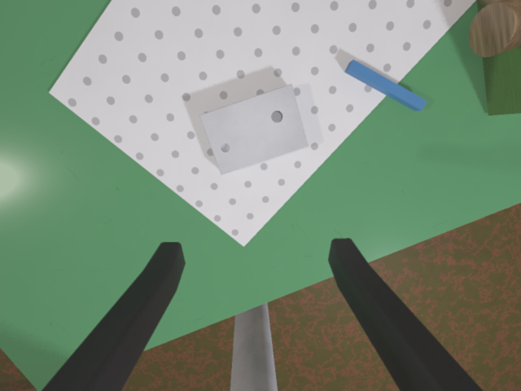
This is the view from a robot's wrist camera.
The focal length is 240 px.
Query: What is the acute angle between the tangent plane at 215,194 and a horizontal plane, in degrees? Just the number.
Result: 0
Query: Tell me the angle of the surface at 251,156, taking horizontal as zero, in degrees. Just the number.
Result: 0
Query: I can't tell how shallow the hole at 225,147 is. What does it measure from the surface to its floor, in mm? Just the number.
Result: 4
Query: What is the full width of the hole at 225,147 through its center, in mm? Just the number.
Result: 9
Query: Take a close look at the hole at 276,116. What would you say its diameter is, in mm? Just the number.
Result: 12
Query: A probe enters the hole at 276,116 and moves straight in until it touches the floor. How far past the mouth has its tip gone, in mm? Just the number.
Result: 10
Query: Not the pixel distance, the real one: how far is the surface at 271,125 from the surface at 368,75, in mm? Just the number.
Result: 109
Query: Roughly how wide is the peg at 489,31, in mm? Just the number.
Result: 43
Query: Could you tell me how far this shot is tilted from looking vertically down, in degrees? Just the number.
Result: 14
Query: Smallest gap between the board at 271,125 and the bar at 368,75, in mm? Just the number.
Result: 59
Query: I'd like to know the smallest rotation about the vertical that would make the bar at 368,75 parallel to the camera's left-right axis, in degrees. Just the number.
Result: 25
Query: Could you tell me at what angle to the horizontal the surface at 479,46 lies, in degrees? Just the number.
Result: 90
